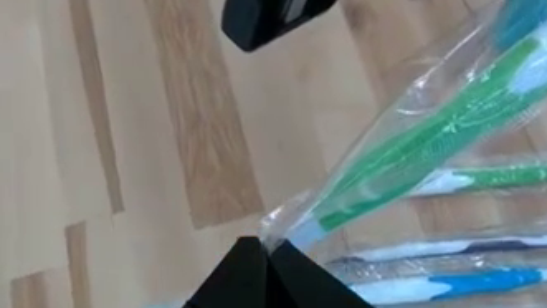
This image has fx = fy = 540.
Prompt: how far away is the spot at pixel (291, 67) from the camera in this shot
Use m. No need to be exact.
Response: 0.37 m, roughly.

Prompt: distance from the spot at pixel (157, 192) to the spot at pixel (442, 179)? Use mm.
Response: 178 mm

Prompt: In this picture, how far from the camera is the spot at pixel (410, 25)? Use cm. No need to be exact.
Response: I'd say 37 cm.

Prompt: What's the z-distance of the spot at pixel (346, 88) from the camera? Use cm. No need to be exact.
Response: Its depth is about 36 cm.

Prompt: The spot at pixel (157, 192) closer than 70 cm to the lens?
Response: Yes.

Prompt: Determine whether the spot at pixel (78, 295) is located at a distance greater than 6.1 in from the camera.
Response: Yes.

